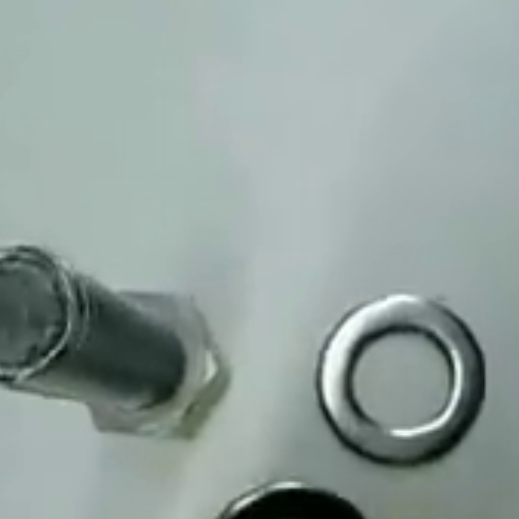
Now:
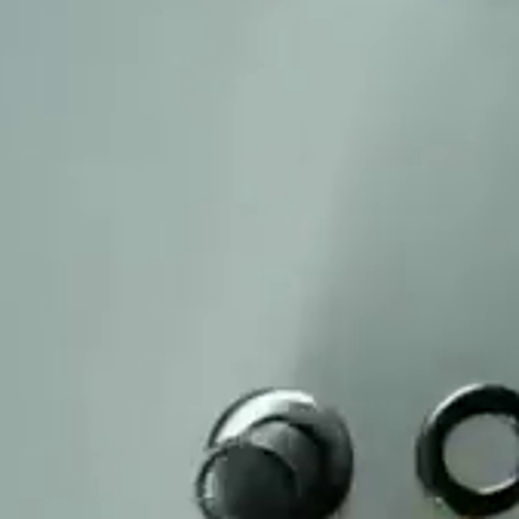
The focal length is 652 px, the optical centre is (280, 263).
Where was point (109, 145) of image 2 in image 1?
[27, 38]
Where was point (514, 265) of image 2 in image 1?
[454, 165]
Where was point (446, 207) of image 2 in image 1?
[377, 99]
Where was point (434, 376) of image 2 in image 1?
[351, 284]
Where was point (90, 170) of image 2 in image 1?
[5, 62]
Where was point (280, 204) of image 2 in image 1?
[192, 91]
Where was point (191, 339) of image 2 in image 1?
[79, 230]
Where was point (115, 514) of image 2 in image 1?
out of view
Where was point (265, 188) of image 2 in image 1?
[178, 76]
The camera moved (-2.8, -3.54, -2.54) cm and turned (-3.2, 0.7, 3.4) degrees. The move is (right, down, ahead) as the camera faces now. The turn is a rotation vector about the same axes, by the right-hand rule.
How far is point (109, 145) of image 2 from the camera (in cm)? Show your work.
Match in image 1: (27, 38)
Lens distortion: too large to triangulate
Depth by eye ~ 19.7 cm
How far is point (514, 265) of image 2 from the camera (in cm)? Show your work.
Match in image 1: (454, 165)
Lens distortion: too large to triangulate
Depth by eye ~ 17.8 cm
